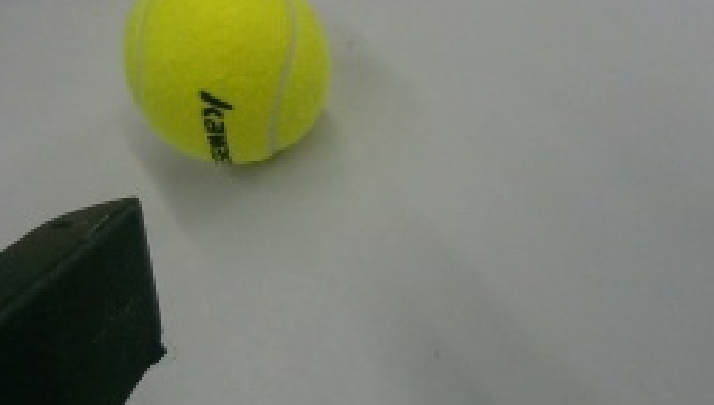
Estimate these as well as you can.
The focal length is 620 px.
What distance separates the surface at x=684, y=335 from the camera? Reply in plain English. Estimated at 17.7 centimetres.
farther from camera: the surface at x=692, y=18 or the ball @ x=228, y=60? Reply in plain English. Probably the surface at x=692, y=18.
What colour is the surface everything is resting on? The surface is a pale grey or off-white.
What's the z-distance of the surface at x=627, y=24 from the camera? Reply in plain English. Looks like 25.0 centimetres.
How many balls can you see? Just one.
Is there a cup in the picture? No, there's no cup.
